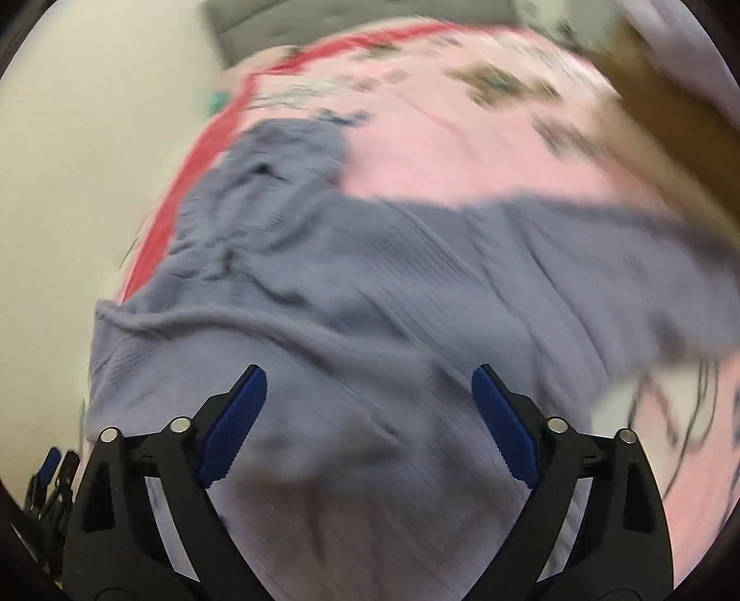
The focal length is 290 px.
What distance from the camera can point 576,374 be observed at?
0.416 feet

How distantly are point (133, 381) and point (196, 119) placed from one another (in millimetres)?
1154

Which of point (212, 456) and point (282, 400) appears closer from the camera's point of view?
point (212, 456)

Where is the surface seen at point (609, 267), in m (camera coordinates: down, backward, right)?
(-0.020, -0.166, 0.194)

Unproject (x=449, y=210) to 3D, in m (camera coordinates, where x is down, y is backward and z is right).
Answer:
(-0.074, -0.242, 0.074)

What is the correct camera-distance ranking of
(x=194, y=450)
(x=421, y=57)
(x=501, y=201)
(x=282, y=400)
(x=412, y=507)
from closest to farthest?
1. (x=194, y=450)
2. (x=412, y=507)
3. (x=282, y=400)
4. (x=501, y=201)
5. (x=421, y=57)

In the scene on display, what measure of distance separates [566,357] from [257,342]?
219 mm

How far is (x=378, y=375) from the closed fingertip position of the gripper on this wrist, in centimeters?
4.3

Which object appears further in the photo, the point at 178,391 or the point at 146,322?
the point at 146,322

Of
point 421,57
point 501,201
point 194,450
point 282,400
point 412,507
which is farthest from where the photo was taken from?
point 421,57

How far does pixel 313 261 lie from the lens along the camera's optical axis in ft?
0.800

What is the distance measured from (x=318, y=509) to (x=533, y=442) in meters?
0.143

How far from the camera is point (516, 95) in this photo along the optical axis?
0.352 m

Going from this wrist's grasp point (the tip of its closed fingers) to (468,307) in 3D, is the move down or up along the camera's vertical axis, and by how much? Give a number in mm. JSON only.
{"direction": "up", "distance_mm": 27}

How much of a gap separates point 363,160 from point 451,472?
1.128ft

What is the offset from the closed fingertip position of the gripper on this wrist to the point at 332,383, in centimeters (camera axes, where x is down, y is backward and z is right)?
(2.3, -4.9, -2.4)

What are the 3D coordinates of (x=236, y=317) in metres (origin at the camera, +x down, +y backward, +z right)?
(0.022, -0.231, -0.116)

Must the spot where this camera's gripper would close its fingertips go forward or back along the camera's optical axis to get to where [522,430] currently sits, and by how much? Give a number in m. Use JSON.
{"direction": "back", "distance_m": 0.062}

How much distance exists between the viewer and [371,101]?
0.450 m

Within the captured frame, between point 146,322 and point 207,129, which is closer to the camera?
point 146,322

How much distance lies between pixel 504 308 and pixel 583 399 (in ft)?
0.271

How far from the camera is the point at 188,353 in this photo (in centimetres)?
22.0

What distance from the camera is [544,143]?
10.80 inches

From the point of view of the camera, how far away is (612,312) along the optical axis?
0.462 ft

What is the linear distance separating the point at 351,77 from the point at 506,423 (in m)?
0.792

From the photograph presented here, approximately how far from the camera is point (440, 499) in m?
0.126

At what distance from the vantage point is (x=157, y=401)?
197 millimetres
